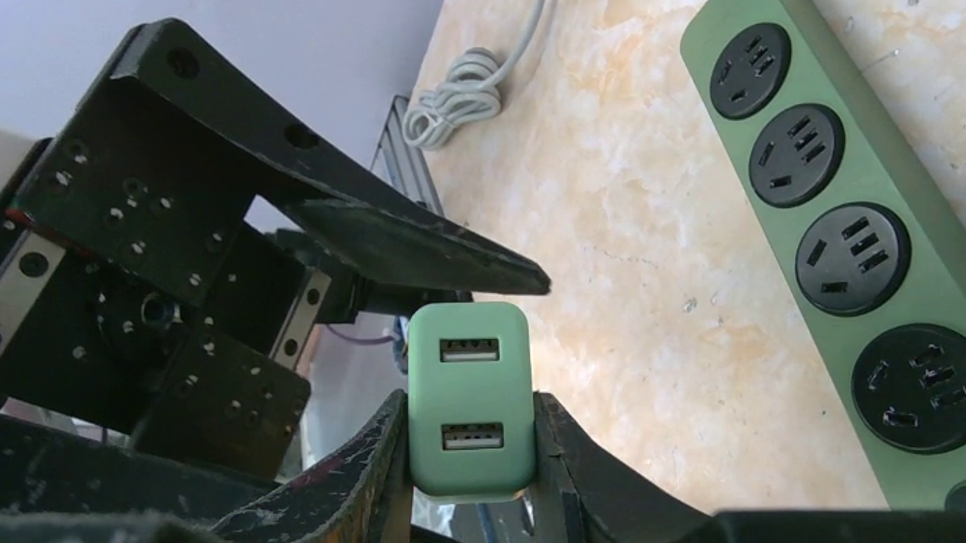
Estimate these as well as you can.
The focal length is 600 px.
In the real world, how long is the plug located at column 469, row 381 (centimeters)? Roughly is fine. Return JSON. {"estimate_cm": 4}
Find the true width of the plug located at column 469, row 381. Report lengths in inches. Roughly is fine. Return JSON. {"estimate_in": 1}
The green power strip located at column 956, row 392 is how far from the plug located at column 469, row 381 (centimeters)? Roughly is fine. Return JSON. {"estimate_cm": 13}
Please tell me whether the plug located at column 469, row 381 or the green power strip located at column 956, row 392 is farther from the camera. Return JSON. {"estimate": "green power strip"}
